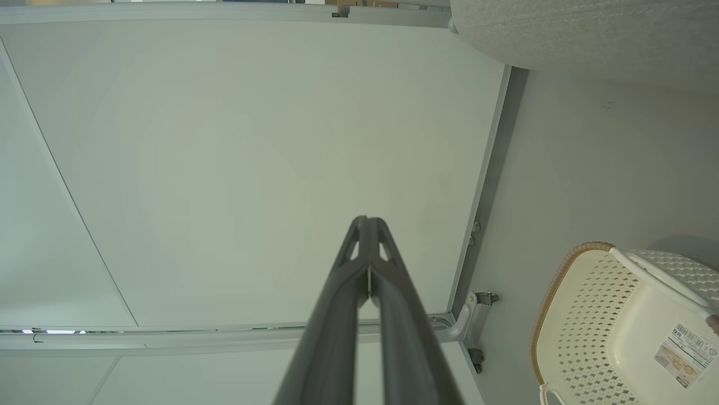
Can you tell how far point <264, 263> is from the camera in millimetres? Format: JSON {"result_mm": 893}
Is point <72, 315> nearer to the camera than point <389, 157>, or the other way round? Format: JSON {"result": "point <389, 157>"}
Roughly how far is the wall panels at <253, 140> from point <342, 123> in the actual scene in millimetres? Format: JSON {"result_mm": 236}
